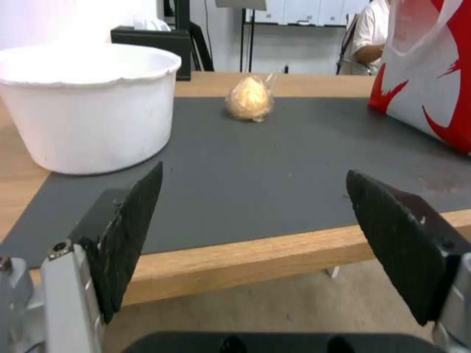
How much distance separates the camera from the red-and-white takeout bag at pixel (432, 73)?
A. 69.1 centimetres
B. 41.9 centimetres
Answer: B
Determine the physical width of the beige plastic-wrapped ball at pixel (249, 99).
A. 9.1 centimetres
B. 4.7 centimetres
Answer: A
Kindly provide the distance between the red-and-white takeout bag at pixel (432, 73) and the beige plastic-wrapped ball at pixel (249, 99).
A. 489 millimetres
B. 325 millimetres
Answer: B
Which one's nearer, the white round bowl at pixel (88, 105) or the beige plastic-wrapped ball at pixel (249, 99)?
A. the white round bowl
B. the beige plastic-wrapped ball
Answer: A
